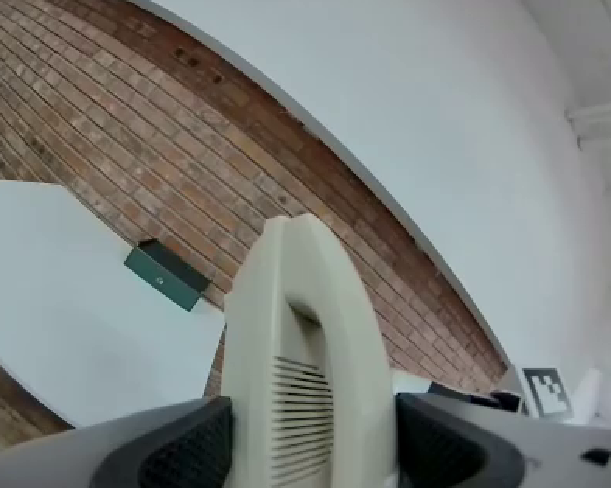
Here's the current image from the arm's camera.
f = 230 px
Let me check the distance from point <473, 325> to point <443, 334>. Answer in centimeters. The distance is about 21.7 cm.
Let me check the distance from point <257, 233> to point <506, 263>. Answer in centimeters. The distance is about 109.1 cm.
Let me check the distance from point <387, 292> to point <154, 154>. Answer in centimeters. The distance is about 102.8 cm.
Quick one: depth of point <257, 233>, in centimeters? Close to 81.7 cm.
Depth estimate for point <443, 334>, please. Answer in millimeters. 1027 mm or so.
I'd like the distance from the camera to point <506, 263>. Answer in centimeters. Around 87.4 cm.
